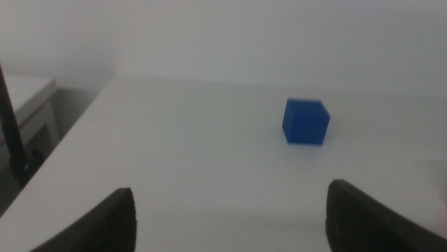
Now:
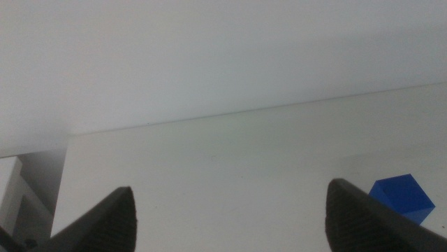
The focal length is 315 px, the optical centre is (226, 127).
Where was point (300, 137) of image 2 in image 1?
[365, 112]
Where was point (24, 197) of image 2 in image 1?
[45, 124]
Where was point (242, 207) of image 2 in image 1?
[290, 153]
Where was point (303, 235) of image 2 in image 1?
[369, 190]
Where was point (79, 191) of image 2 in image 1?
[105, 109]
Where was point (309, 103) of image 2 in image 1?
[375, 91]
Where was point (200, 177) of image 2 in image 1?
[242, 122]
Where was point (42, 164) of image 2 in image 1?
[73, 101]
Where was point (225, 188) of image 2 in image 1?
[270, 135]
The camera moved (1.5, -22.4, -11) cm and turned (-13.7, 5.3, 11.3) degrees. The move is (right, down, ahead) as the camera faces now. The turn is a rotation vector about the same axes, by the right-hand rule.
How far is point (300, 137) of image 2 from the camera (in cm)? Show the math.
Match in image 1: (365, 112)
Lens distortion: small
Corrected for the turn = (365, 112) rotated by (13.7, -5.3, -11.3) degrees = (324, 11)
Shift in y = 11 − 137 = -126 px
Pixels from centre = 11 − 127 = -116 px
Depth = (focal length × move down − pixels from centre × move ahead) ÷ shift = (315 × (-22.4) − (-116) × (-11)) ÷ (-126) = (-7056 − 1276) ÷ (-126) = -8332 ÷ (-126) = 66.1 cm
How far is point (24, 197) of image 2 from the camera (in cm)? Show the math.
Match in image 1: (45, 124)
Lens distortion: small
Corrected for the turn = (45, 124) rotated by (13.7, -5.3, -11.3) degrees = (-4, 87)
Shift in y = 87 − 197 = -110 px
Pixels from centre = 87 − 127 = -40 px
Depth = (focal length × move down − pixels from centre × move ahead) ÷ shift = (315 × (-22.4) − (-40) × (-11)) ÷ (-110) = (-7056 − 440) ÷ (-110) = -7496 ÷ (-110) = 68.1 cm
